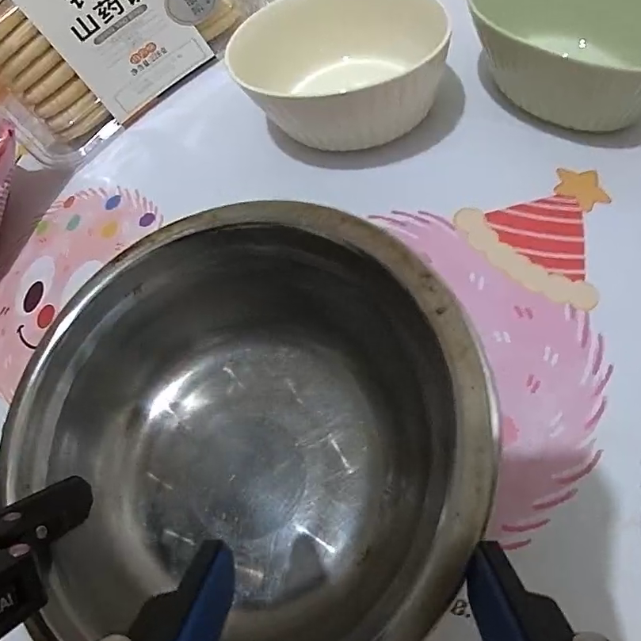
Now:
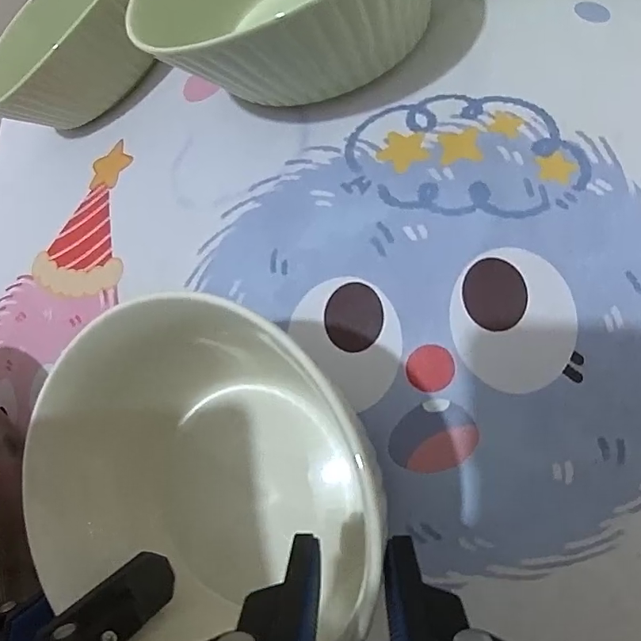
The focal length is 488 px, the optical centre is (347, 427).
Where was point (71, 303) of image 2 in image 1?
[519, 291]
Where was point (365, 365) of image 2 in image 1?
out of view
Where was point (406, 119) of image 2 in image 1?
out of view
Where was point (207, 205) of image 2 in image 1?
out of view
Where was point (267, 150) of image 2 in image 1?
out of view
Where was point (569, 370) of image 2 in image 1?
out of view
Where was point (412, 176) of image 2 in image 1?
out of view
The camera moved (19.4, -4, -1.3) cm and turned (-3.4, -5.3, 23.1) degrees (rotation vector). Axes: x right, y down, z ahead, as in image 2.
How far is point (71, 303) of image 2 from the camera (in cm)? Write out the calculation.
In image 1: (519, 291)
Lens distortion: too large to triangulate
Depth by eye ≈ 20.1 cm
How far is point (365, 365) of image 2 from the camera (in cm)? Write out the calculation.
In image 1: out of view, so can't triangulate
Depth by eye ≈ 15.4 cm
